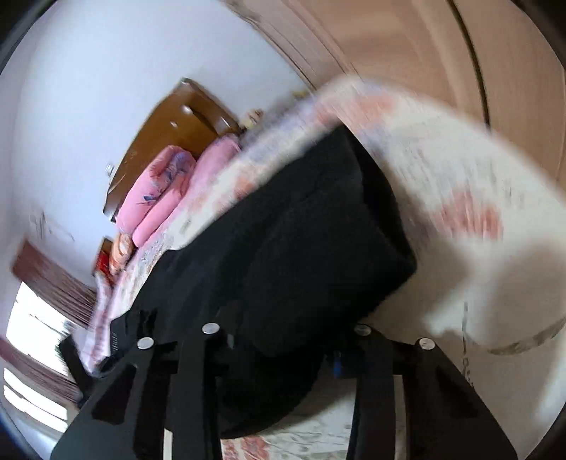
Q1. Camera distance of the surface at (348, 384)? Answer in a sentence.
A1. The depth is 10 cm.

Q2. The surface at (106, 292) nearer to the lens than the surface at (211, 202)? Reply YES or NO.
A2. NO

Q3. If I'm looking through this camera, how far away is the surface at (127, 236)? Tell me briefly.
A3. Approximately 142 cm.

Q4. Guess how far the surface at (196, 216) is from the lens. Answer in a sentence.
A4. It's roughly 43 cm from the lens.

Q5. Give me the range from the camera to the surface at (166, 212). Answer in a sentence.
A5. Its depth is about 119 cm.

